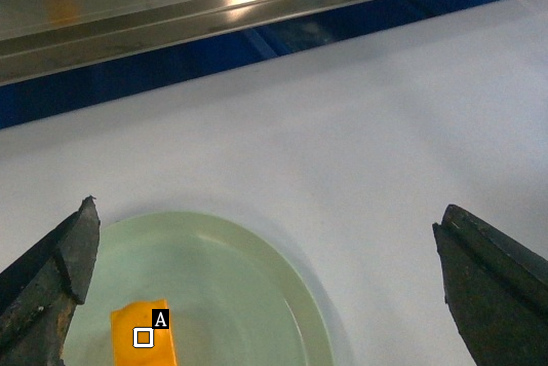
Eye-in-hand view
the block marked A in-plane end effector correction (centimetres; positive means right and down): -4.8, 10.9
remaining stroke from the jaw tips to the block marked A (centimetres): 4.2
